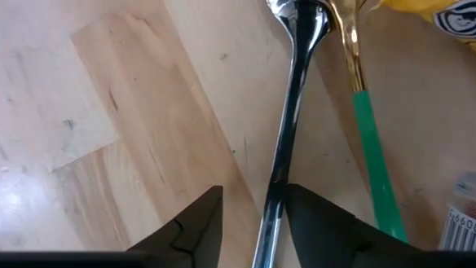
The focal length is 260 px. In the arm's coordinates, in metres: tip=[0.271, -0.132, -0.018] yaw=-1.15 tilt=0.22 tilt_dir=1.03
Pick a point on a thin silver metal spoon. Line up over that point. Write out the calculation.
Thin silver metal spoon: pixel (300, 15)
Going straight down, the gripper lands at: (257, 195)
Error right in the picture ≈ 0.015 m
Error up in the picture ≈ 0.067 m
Picture right, in the arm's axes = (cos(yaw), sin(yaw)) = (cos(-1.15), sin(-1.15)) = (0.408, -0.913)
Picture up, in the arm's axes = (-sin(yaw), cos(yaw)) = (0.913, 0.408)
Move = error right × picture right + error up × picture up = 0.015 × (0.408, -0.913) + 0.067 × (0.913, 0.408) = (0.067, 0.014) m
Target = tip + move = (0.271, -0.132) + (0.067, 0.014) = (0.338, -0.118) m
Length of the move = √(0.067² + 0.014²) = 0.068 m
Already lined up (within 0.02 m)? 0.068 ≥ 0.02, so no
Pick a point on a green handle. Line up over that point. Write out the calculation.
Green handle: pixel (389, 220)
Going straight down, the gripper lands at: (257, 195)
Error right in the picture ≈ 0.049 m
Error up in the picture ≈ -0.004 m
Picture right, in the arm's axes = (cos(yaw), sin(yaw)) = (cos(-1.15), sin(-1.15)) = (0.408, -0.913)
Picture up, in the arm's axes = (-sin(yaw), cos(yaw)) = (0.913, 0.408)
Move = error right × picture right + error up × picture up = 0.049 × (0.408, -0.913) + (-0.004) × (0.913, 0.408) = (0.016, -0.046) m
Target = tip + move = (0.271, -0.132) + (0.016, -0.046) = (0.287, -0.178) m
Length of the move = √(0.016² + (-0.046)²) = 0.049 m
Already lined up (within 0.02 m)? 0.049 ≥ 0.02, so no
